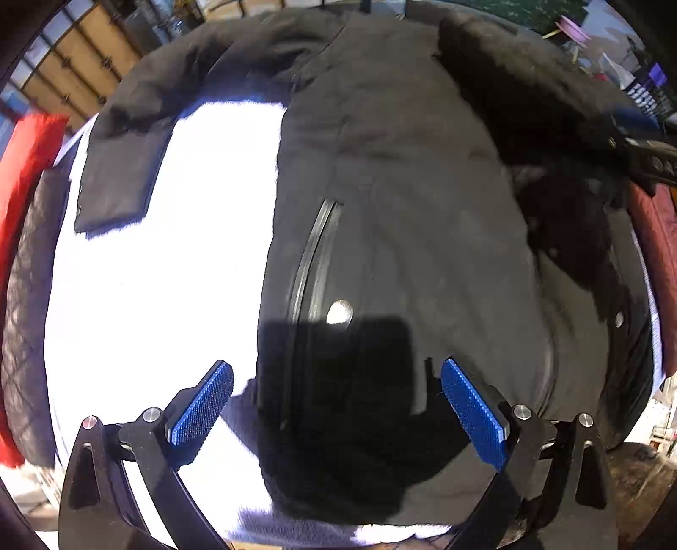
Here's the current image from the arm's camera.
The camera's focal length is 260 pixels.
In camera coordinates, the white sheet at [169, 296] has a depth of 20 cm.
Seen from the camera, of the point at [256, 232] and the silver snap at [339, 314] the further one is the point at [256, 232].
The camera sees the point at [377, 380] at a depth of 14 cm.
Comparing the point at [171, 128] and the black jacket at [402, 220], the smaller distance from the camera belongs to the black jacket at [402, 220].
